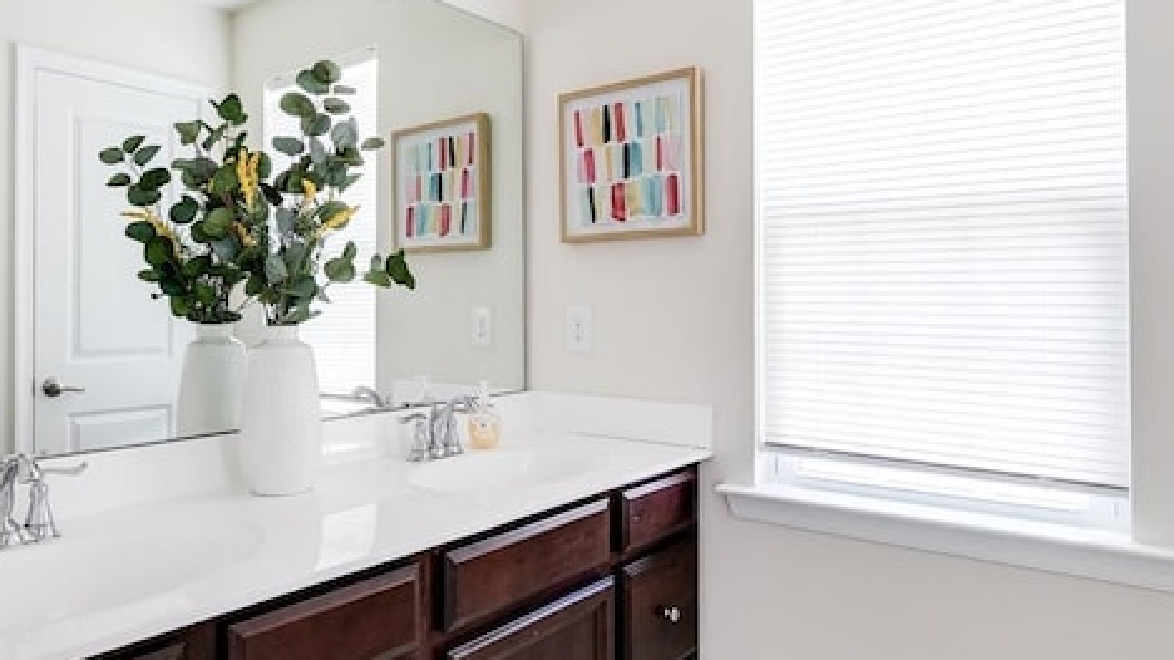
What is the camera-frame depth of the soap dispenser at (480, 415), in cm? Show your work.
Edges: (480, 382), (489, 449)
True size across the view ≈ 16.1 cm
Size in the image = √((489 - 480)² + (449 - 382)²) = 68 px
Focal length ≈ 820 px
Depth = focal length · true size / size in the image = 820 · 16.1 / 68 = 194.1 cm
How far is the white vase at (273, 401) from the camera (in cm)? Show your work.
Edges: (279, 325), (279, 496)
True size across the view ≈ 30.2 cm
Size in the image = 496 - 325 = 171 px
Depth = focal length · true size / size in the image = 820 · 30.2 / 171 = 144.8 cm
